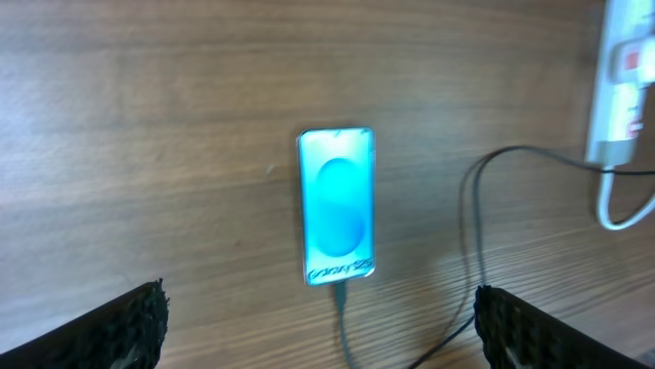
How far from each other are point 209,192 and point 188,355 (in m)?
0.15

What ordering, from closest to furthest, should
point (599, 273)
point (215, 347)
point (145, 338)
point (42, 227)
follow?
point (145, 338) < point (42, 227) < point (215, 347) < point (599, 273)

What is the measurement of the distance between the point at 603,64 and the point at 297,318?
47.7cm

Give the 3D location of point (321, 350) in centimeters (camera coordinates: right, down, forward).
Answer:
(-0.6, 16.9, 33.9)

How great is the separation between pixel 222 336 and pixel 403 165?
23.5 cm

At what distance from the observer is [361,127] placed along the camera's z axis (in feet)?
0.99

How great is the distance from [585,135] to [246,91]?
1.434ft

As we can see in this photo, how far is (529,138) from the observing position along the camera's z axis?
0.39m

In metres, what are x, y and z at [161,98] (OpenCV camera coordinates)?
(-0.125, -0.065, 0.246)

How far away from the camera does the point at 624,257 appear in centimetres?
51.8

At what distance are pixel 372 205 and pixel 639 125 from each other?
1.276 feet

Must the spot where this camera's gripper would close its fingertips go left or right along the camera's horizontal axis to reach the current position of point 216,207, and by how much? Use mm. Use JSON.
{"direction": "left", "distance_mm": 92}

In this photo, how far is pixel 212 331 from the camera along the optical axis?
0.961 ft

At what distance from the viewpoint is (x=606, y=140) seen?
41.8 centimetres

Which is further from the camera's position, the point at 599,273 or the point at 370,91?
the point at 599,273

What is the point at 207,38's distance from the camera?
250mm

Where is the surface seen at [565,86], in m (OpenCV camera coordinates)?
(0.290, -0.121, 0.400)

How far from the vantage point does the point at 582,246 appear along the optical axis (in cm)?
47.2

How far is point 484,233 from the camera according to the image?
394 millimetres

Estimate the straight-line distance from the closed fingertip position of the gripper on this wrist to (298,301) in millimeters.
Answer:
239

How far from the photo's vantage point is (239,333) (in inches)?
11.93

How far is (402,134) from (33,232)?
0.31m

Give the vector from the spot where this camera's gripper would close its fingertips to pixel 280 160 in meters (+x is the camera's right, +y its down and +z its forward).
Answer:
(-0.040, -0.056, 0.193)

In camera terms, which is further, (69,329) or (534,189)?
(534,189)

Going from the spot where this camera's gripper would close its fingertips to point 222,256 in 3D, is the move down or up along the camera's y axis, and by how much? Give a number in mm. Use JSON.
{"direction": "down", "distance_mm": 27}

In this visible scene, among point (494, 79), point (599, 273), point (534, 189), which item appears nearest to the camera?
point (494, 79)

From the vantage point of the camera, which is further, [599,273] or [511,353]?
[599,273]
